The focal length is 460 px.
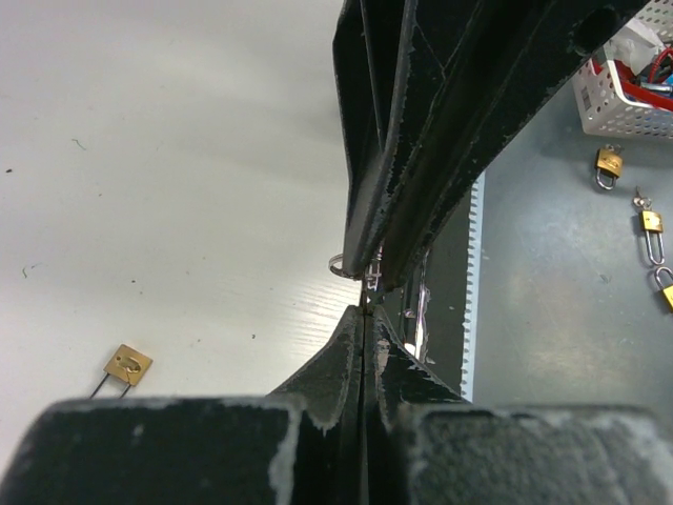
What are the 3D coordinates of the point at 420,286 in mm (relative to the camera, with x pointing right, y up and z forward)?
(91, -37, 489)

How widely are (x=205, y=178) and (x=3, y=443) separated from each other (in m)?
0.284

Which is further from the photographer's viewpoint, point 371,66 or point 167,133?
point 167,133

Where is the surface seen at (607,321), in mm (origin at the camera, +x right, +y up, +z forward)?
(325, -83, 521)

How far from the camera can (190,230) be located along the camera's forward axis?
0.465 meters

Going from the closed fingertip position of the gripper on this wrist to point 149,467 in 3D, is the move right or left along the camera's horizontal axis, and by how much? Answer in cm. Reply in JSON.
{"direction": "left", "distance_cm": 2.2}

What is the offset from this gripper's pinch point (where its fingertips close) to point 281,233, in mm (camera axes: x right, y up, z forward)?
(-66, 39, 334)

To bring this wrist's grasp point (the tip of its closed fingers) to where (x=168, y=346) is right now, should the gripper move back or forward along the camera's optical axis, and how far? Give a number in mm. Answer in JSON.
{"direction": "forward", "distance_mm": 278}

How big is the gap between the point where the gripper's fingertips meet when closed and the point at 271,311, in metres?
0.317

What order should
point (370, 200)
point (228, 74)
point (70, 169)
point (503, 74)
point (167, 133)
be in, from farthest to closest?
point (228, 74) > point (167, 133) > point (70, 169) > point (370, 200) > point (503, 74)

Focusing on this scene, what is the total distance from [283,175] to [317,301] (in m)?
0.145

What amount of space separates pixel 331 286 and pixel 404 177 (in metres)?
0.372

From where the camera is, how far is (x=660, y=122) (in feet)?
1.895

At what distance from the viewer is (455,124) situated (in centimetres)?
9.8

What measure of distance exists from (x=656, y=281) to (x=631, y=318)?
0.233 ft

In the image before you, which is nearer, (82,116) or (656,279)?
(82,116)

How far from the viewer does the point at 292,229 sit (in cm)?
48.6

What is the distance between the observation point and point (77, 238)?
1.452 ft

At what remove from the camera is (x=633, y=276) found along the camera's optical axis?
549 mm

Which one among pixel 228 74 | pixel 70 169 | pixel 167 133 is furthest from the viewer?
pixel 228 74

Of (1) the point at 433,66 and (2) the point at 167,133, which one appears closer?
(1) the point at 433,66

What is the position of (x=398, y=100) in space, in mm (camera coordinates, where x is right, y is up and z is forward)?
(14, 33, 99)

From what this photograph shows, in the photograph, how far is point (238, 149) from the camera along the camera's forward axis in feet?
1.652

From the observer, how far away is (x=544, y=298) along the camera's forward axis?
1.687 ft

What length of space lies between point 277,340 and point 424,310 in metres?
0.156

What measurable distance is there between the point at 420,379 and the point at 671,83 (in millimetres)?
775

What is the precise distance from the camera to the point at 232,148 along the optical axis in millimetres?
503
